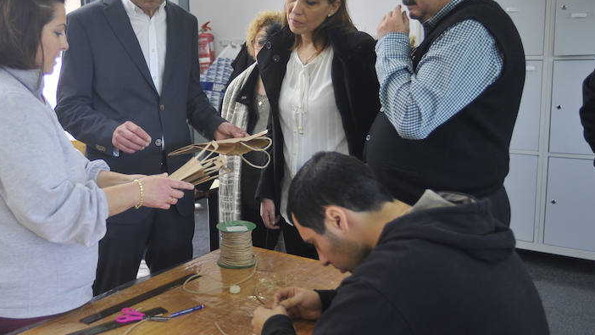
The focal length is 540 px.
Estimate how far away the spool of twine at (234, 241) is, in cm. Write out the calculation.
Edges: (236, 220), (236, 269)
Physical size across the view ≈ 15.9 cm
Size in the image = 269 − 220 = 49 px
Distance from the camera = focal length × physical size ÷ size in the image = 540 × 15.9 ÷ 49 = 175.2 cm
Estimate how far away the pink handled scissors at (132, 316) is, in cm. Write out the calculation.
Edges: (117, 316), (145, 316)
Physical size across the view ≈ 7.6 cm
Size in the image = 145 − 117 = 28 px
Distance from the camera = focal length × physical size ÷ size in the image = 540 × 7.6 ÷ 28 = 146.6 cm
